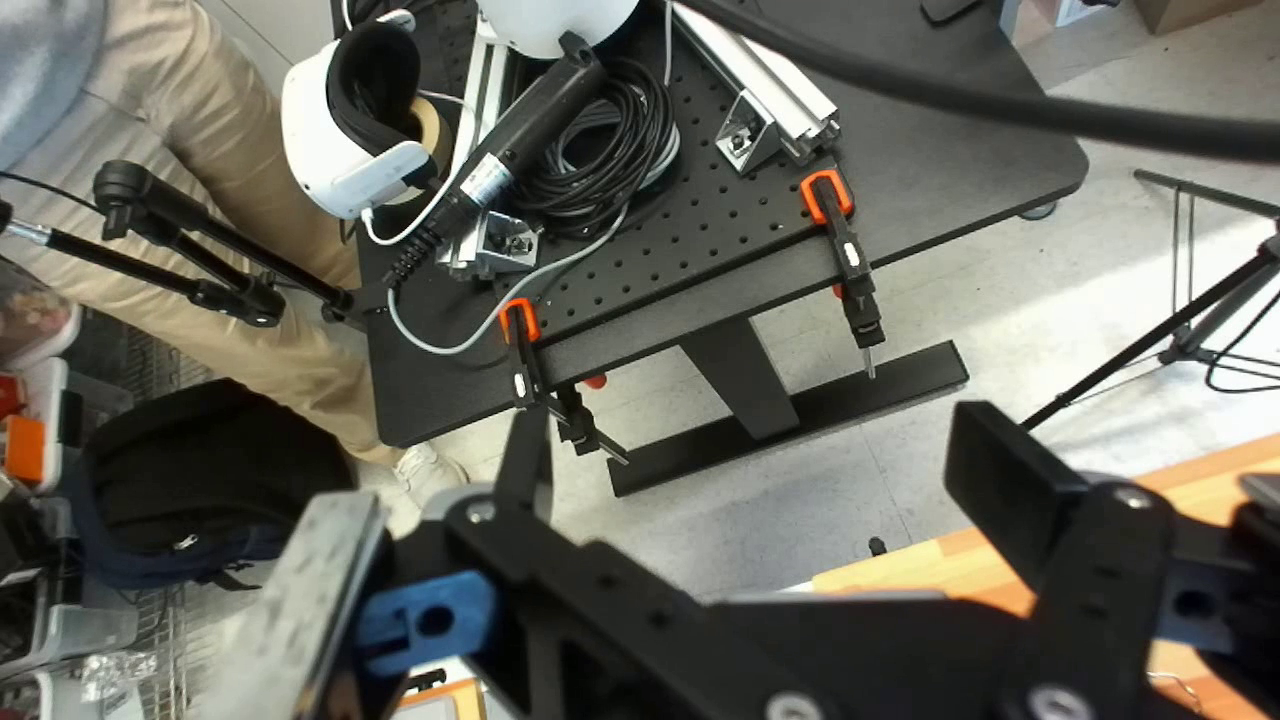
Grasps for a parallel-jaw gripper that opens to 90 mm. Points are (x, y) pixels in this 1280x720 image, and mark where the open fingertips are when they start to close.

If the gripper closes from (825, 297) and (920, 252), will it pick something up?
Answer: No

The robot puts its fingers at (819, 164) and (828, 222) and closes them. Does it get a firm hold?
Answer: No

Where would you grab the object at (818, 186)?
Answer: [[784, 229], [875, 180]]

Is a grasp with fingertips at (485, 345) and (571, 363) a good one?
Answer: Yes

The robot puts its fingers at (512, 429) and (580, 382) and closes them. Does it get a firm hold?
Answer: No

